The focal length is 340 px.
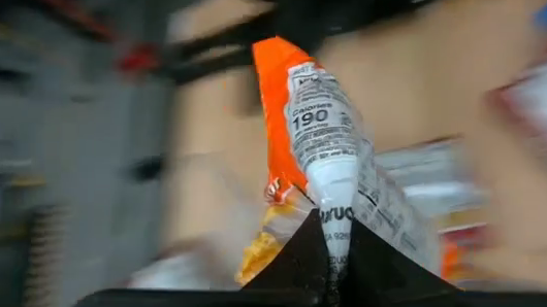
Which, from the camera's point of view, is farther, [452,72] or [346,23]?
[346,23]

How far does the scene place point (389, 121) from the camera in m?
0.385

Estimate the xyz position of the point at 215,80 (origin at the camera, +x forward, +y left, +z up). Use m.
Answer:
(0.578, 0.098, 0.123)

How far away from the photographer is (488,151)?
0.318 metres

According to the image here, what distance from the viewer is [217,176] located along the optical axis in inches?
19.82

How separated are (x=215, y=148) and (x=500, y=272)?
1.303 feet

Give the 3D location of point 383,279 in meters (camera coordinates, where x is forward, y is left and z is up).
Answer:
(0.061, -0.021, -0.024)

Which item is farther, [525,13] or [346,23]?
[346,23]

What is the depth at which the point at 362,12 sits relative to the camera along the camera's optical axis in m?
0.436

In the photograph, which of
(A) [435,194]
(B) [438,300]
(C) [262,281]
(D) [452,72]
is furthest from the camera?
(D) [452,72]

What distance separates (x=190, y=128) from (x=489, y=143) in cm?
43.7

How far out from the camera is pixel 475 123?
1.093ft

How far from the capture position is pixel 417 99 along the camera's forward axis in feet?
1.232

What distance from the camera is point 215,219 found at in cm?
47.8

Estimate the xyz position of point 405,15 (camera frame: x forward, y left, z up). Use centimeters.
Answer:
(42.0, -16.9, 17.6)

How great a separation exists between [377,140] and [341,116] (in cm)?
29.9

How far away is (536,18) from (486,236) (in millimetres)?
237

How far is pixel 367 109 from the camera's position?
40.6 cm

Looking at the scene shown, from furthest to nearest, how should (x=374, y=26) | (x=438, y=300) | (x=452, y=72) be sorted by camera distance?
(x=374, y=26)
(x=452, y=72)
(x=438, y=300)

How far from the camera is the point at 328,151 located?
9.7cm

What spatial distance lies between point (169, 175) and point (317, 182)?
49.2cm

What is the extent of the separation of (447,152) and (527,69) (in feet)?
0.419

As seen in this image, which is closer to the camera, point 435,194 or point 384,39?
point 435,194
